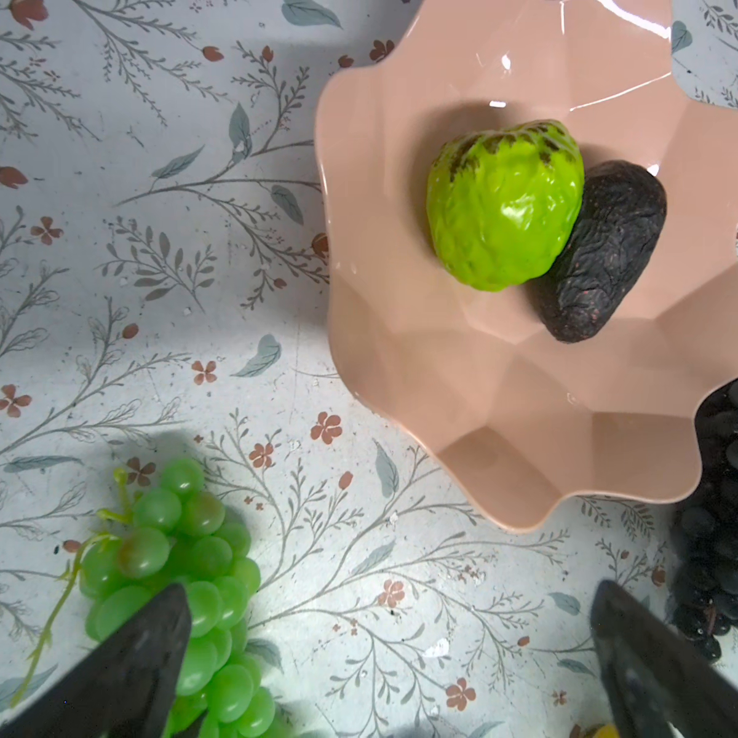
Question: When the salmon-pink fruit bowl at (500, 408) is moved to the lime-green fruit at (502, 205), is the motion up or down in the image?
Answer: up

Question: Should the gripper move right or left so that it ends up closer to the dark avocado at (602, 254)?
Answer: right

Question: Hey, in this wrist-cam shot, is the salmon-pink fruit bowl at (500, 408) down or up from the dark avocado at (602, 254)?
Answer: down

